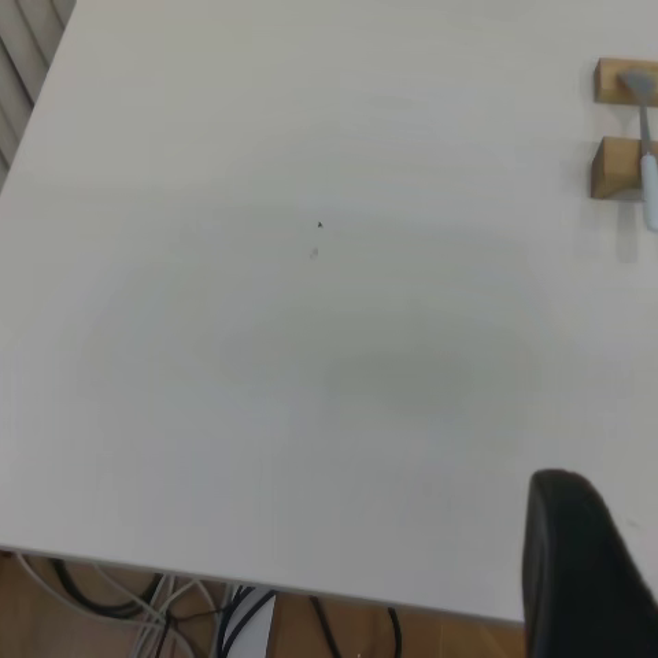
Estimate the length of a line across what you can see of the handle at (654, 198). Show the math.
Physical span ~ 5.0 cm
Endpoints: (651, 155), (657, 230)
Apparent span = sqrt((657 - 651)**2 + (230 - 155)**2) = 75 px
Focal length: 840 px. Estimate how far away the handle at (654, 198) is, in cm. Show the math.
Distance = focal length * physical span / apparent span = 840 * 5.0 / 75 = 56.0 cm
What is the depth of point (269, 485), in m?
0.480
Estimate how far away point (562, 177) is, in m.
0.571
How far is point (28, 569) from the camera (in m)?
1.345
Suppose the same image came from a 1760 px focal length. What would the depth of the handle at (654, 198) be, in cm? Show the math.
Distance = focal length * physical span / apparent span = 1760 * 5.0 / 75 = 117.3 cm
